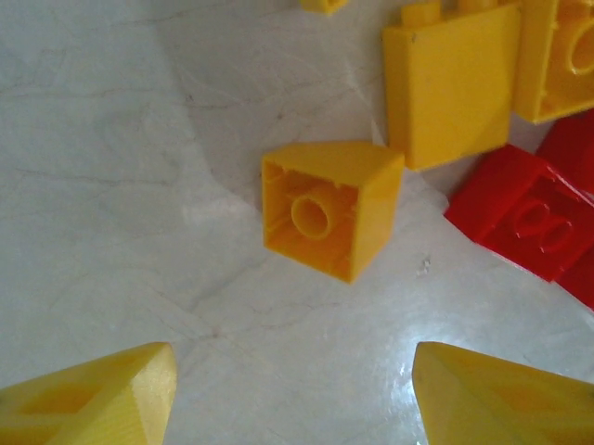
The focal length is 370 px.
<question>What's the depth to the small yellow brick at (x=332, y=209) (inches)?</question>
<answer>3.8 in.</answer>
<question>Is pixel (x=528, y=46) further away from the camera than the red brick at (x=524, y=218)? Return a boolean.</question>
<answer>False</answer>
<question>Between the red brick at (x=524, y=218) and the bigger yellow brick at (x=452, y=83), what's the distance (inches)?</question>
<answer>2.2 in.</answer>
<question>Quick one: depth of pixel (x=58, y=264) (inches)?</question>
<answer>4.5 in.</answer>
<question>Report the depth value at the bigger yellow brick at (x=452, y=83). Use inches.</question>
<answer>3.7 in.</answer>
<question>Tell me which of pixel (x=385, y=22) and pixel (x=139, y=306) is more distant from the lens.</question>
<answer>Pixel (x=139, y=306).</answer>
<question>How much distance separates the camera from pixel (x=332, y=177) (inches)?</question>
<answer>3.5 in.</answer>
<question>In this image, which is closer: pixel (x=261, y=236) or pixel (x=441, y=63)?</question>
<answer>Pixel (x=441, y=63).</answer>
